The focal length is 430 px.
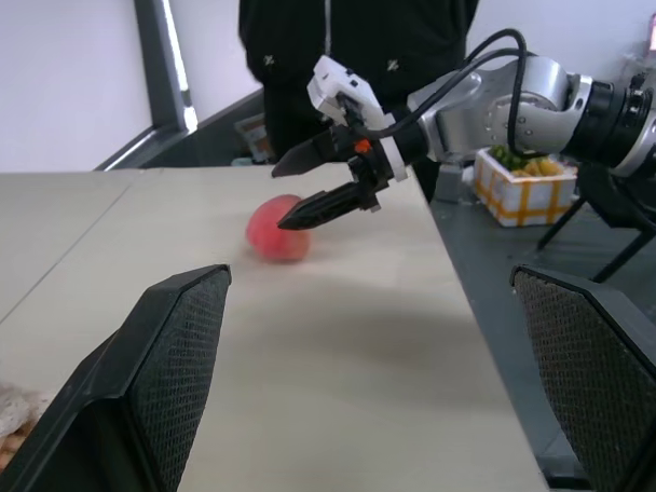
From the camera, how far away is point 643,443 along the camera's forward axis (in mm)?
60

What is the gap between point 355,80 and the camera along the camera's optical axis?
364mm

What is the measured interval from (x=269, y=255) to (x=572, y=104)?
0.282 m

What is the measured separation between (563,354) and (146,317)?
0.076 meters

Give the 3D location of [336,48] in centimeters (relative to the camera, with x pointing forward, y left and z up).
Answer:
(87.1, -1.6, 40.4)

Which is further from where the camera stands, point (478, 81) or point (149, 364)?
point (478, 81)

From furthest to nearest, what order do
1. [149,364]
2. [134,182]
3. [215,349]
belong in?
[134,182]
[215,349]
[149,364]

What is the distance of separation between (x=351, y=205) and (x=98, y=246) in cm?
29.5

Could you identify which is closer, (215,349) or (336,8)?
(215,349)

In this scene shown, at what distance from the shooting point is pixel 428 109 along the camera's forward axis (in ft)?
1.134

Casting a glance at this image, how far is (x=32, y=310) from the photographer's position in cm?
38.0

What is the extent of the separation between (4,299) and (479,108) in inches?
17.79

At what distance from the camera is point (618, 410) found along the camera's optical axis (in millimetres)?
65

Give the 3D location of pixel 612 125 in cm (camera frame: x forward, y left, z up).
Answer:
(30.4, -20.5, 8.7)

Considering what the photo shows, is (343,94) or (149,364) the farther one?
(343,94)

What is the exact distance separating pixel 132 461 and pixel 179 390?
0.013 meters

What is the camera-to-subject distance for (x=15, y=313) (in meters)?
0.378

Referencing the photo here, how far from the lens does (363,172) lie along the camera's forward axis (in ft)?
1.177

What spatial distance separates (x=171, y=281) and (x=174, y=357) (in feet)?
0.065

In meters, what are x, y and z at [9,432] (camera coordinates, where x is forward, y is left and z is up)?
(0.160, 0.120, -0.071)

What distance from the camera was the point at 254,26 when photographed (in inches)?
34.68

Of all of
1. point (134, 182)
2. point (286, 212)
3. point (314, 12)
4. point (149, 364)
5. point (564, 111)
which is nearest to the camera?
point (149, 364)

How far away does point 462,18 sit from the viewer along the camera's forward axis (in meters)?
0.858
